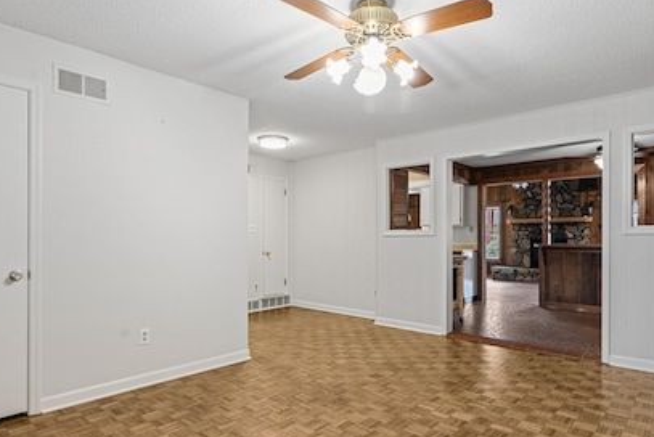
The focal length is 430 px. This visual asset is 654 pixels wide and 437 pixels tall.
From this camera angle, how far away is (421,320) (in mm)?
5395

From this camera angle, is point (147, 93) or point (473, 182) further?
point (473, 182)

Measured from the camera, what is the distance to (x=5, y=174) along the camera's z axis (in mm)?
2858

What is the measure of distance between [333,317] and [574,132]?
3949 mm

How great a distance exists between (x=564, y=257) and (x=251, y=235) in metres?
5.09

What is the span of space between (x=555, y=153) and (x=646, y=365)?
4.04 m

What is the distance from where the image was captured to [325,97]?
4.16 meters

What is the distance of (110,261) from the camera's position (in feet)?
10.9

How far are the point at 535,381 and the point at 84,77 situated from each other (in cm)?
422

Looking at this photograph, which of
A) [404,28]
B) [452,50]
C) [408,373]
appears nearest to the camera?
[404,28]

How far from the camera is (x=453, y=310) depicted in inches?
226

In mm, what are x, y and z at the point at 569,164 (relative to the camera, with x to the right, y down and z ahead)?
(4188, -913, 7393)

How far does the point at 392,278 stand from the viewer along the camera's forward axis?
18.7ft

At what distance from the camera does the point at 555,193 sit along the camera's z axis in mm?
10930

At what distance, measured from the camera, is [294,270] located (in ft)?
24.5

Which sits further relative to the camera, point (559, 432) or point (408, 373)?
point (408, 373)

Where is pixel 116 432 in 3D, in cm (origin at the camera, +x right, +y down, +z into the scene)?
(-128, 132, 263)

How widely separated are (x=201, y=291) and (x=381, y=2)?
2758 mm

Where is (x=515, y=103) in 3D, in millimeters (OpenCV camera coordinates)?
(1891, -1142, 4341)

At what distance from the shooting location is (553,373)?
3.67 m

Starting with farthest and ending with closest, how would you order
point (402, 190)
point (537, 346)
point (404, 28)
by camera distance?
point (402, 190) → point (537, 346) → point (404, 28)

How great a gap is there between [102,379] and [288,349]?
6.05ft

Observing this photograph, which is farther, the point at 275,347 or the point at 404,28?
the point at 275,347
